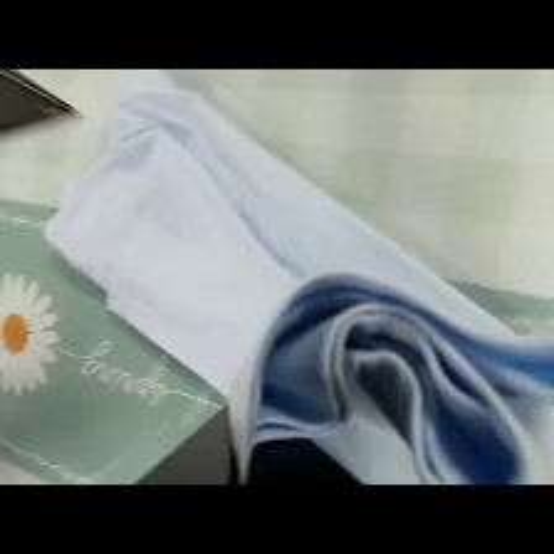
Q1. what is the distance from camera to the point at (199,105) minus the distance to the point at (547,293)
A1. 4.3 inches.

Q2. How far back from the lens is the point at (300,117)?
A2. 16.9 inches.

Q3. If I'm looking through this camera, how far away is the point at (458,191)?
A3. 14.8 inches.

